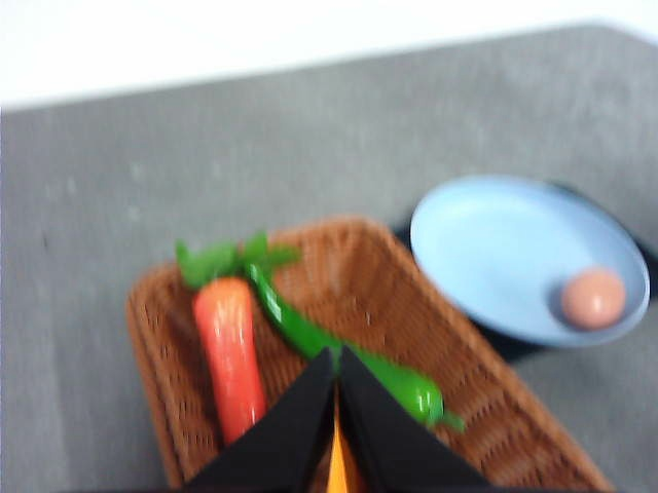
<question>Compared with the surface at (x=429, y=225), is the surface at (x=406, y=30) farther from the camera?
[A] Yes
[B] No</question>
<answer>[A]</answer>
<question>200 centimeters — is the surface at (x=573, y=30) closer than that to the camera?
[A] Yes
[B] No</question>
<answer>[A]</answer>
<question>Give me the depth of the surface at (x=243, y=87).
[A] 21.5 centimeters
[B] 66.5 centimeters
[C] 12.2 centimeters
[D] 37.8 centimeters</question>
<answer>[B]</answer>
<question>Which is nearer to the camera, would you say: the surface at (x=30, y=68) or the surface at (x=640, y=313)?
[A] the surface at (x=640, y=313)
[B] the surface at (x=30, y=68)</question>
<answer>[A]</answer>
